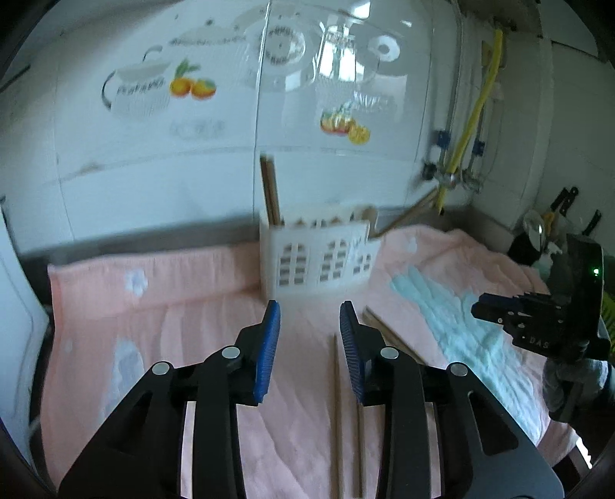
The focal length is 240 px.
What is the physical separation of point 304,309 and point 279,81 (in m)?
0.351

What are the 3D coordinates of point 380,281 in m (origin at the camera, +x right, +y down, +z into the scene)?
(0.141, 0.064, 0.453)

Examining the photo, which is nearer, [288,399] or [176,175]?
[288,399]

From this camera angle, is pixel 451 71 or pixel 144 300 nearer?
pixel 144 300

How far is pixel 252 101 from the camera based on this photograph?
0.278 metres

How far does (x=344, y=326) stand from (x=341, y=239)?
23.1 centimetres

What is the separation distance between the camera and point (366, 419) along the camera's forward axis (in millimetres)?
218

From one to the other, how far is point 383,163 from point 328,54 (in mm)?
230

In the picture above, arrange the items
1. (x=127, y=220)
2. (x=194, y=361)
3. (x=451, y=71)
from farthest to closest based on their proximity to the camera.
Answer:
(x=451, y=71) > (x=127, y=220) > (x=194, y=361)

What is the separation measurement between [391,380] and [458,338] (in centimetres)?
36.8

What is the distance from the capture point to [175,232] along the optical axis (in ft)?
1.051

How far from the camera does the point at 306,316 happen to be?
357 millimetres

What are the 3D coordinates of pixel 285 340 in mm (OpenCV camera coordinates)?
(-34, 128, 312)

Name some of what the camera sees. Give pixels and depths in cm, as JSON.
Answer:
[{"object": "fluffy pink towel", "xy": [192, 315], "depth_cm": 32.1}]

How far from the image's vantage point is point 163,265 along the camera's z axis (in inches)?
12.22

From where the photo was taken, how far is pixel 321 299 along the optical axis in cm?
38.1

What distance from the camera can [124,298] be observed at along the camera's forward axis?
0.960ft

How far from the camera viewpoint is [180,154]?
277mm
